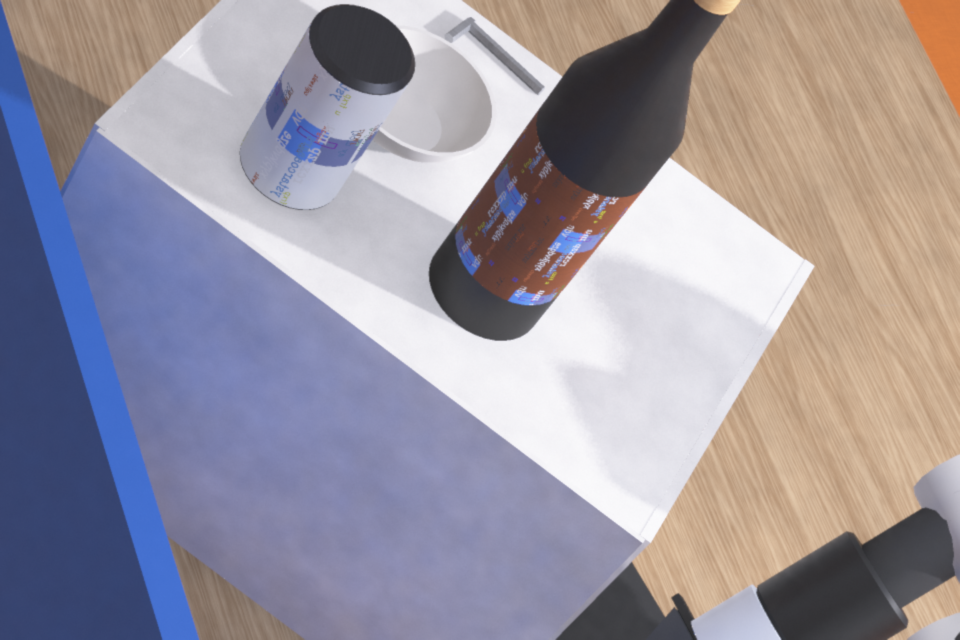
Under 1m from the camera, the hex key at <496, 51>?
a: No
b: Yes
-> a
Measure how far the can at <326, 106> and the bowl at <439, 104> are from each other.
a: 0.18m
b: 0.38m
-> a
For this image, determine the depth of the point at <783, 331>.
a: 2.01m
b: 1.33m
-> a
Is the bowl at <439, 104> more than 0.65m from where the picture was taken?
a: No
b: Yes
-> b
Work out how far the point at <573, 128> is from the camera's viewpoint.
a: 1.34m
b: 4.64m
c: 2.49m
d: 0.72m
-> a
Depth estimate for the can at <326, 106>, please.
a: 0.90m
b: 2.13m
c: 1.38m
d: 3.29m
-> c
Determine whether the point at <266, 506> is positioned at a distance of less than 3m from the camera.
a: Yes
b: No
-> a
